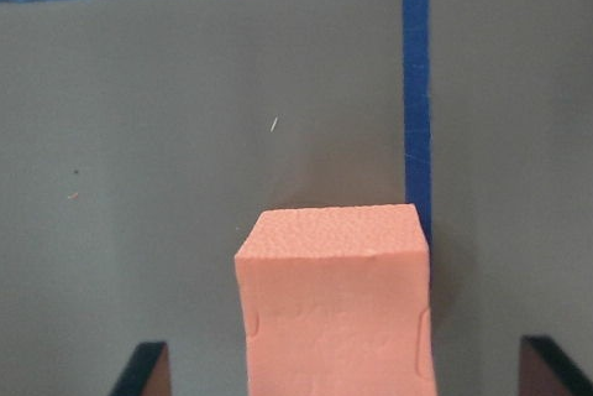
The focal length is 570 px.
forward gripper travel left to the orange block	0.007 m.
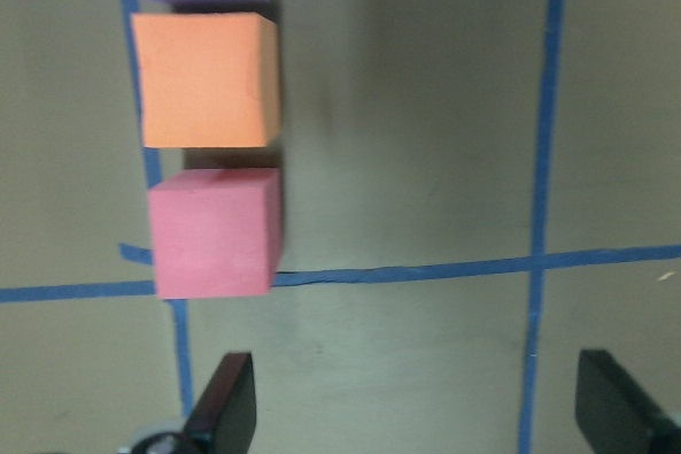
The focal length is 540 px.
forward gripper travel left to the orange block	0.114 m.
